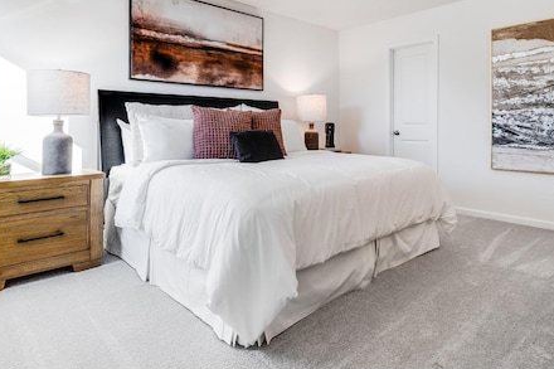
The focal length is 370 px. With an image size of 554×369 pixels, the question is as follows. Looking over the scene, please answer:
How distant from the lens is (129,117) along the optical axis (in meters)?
3.13

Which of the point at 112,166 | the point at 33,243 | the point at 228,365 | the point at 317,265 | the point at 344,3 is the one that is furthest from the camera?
the point at 344,3

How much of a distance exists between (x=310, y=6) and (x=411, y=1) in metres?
1.15

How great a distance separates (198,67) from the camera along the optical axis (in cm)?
382

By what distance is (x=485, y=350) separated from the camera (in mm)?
1611

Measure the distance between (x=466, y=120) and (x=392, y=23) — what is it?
1.64 meters

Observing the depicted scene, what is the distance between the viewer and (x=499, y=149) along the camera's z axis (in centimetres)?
374

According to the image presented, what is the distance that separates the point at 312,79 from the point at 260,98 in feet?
3.30

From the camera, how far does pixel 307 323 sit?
1933mm

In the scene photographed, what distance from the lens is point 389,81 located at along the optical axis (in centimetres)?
472

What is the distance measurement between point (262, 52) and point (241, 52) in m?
0.32

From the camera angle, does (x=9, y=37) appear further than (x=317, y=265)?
Yes

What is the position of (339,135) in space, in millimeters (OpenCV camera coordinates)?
(946, -738, 5425)

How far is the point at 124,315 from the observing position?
2.09m

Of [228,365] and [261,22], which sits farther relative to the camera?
[261,22]

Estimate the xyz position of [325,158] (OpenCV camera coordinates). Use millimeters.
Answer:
(388, -210, 2858)

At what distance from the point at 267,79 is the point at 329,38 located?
1.38m

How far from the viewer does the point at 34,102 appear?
103 inches

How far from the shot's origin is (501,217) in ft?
12.5

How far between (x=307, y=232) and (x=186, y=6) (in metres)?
2.93

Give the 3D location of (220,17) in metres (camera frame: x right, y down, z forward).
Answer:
(-0.58, -1.79, 3.94)

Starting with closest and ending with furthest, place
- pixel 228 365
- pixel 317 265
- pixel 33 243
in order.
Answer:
pixel 228 365 → pixel 317 265 → pixel 33 243

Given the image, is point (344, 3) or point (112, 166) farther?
point (344, 3)
